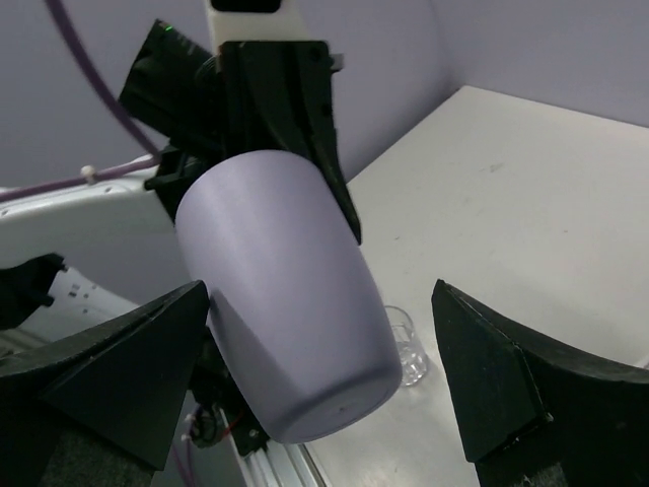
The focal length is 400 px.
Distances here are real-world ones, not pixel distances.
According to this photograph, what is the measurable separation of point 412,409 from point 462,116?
0.61 meters

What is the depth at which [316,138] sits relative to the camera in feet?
0.72

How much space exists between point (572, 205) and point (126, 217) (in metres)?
0.59

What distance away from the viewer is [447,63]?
2.993 ft

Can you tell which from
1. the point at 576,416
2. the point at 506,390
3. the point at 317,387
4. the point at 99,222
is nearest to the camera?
the point at 576,416

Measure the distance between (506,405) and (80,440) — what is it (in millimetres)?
87

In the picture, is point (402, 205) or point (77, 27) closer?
point (77, 27)

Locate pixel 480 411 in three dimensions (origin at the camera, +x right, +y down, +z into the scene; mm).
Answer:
(38, 44, 102)

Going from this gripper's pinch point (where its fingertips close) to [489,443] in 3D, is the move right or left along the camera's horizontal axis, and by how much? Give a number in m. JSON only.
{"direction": "right", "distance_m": 0.043}

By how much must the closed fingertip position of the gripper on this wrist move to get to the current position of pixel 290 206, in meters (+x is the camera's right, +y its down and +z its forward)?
(-0.012, -0.032, 0.011)

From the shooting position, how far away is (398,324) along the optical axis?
1.955ft

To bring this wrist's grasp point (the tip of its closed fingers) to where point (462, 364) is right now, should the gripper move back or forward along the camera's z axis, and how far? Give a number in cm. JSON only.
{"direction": "back", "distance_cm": 3.4}

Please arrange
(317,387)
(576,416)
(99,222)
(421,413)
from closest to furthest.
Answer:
1. (576,416)
2. (317,387)
3. (99,222)
4. (421,413)

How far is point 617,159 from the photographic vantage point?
607 millimetres

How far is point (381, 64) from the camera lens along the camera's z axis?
2.750ft

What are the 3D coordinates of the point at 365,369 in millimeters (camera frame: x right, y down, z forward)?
(11, 42, 130)

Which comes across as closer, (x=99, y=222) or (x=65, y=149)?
(x=99, y=222)

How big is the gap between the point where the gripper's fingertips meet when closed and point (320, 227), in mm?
26

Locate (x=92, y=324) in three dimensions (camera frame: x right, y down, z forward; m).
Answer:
(-0.274, 0.095, 0.451)

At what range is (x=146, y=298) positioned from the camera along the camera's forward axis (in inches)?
32.22

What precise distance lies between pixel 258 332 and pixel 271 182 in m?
0.06

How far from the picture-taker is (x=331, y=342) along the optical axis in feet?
0.43

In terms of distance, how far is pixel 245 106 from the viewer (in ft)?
0.74

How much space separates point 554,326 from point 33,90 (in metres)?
0.79

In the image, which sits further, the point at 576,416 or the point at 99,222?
the point at 99,222

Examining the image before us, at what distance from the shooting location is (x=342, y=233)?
0.16 meters

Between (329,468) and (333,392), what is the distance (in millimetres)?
463
